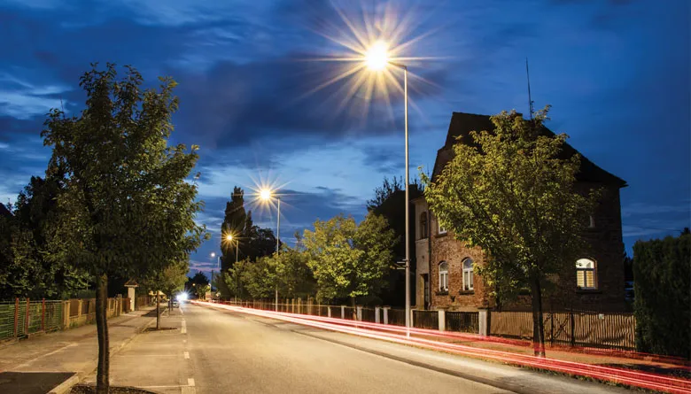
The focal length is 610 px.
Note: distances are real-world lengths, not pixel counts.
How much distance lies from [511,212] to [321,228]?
26474 millimetres

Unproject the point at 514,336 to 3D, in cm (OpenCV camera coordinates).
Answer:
(689, 568, 2494)

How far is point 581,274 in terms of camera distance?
1275 inches

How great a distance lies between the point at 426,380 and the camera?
13.1 m

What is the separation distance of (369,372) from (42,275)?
18.7 m

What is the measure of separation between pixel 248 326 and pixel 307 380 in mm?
24022

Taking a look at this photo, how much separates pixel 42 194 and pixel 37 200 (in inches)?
5.1

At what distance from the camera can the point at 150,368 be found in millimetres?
15156

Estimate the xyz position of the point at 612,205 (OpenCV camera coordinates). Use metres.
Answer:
(14.64, 0.49, 33.47)

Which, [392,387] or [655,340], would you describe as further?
[655,340]

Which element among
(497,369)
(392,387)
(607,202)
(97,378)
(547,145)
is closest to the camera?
(97,378)

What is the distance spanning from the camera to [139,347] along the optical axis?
21406 millimetres

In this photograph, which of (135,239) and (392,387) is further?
(392,387)

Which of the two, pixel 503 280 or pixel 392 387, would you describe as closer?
pixel 392 387

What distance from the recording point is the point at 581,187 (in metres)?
33.2

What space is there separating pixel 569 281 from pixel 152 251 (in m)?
26.6

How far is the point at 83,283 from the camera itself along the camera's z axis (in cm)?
3259

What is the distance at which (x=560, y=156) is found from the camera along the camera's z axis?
3478 cm

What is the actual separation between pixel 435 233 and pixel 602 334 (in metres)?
17.9

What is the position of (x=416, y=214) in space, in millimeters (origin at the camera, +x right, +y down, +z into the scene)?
(4863, 1208, 41625)

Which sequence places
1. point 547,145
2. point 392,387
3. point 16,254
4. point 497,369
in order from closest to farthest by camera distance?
point 392,387, point 497,369, point 547,145, point 16,254

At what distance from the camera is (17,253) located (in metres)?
25.0

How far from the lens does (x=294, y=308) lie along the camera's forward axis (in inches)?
2338
